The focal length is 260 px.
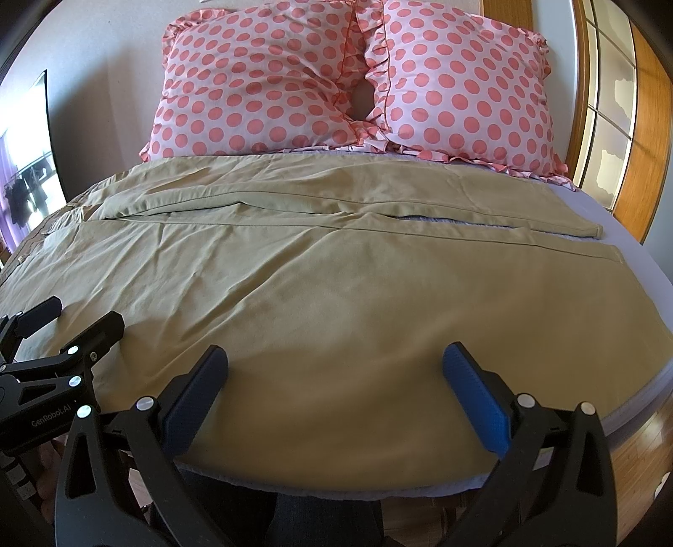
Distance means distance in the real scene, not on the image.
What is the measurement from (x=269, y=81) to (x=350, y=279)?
0.440 meters

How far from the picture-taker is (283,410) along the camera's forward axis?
0.096 metres

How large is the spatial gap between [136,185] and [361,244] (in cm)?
41.8

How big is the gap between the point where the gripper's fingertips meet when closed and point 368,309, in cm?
2.6

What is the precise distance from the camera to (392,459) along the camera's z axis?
78mm

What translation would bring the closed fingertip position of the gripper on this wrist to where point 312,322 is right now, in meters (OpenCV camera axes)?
(-0.013, -0.011, 0.004)

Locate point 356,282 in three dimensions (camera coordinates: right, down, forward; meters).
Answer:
(0.012, 0.005, 0.154)

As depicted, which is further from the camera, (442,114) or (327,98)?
(327,98)

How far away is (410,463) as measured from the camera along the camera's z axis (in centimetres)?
7.6

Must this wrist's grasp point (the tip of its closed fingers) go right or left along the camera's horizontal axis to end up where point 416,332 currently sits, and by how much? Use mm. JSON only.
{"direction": "right", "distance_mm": 40}

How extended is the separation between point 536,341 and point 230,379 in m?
0.167

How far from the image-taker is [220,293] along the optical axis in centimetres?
15.0

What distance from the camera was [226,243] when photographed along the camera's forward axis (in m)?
0.191

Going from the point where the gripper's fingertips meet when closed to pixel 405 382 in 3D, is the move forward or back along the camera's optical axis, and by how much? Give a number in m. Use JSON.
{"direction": "back", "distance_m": 0.025}

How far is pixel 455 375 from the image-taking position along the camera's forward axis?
0.094 metres

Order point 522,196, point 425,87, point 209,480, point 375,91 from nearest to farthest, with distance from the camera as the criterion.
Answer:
point 209,480 < point 522,196 < point 425,87 < point 375,91

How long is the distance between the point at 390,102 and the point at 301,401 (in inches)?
18.96

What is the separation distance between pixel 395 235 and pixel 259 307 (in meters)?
0.111

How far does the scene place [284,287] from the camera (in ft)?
0.500

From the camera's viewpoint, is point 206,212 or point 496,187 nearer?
point 206,212

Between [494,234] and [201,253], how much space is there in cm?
24.5

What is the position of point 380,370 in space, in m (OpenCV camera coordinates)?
(0.020, 0.043, 0.110)

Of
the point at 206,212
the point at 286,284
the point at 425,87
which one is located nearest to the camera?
the point at 286,284

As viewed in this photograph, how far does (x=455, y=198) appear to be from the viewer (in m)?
0.249

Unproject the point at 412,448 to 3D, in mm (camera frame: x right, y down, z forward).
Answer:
(30, 68, 81)

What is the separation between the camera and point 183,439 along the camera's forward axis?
0.060 metres

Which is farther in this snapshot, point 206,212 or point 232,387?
point 206,212
